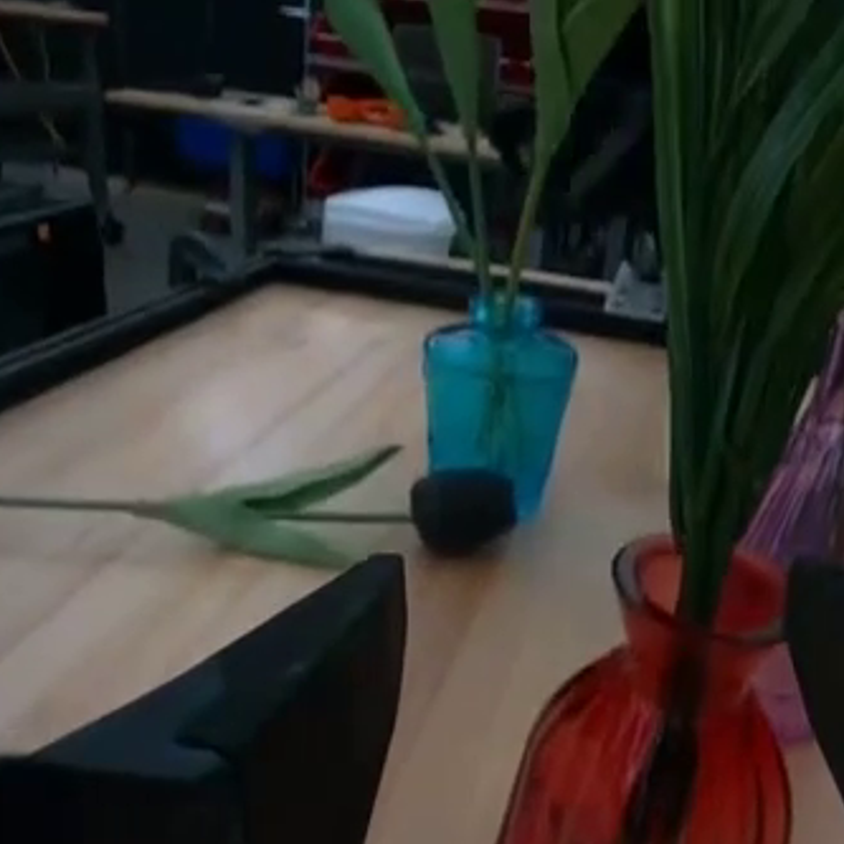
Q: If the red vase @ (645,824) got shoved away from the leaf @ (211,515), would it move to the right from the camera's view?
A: yes
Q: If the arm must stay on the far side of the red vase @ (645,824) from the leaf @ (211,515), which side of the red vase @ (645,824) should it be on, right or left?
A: right
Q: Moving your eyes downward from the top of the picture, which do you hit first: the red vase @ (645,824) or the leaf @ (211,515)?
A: the leaf
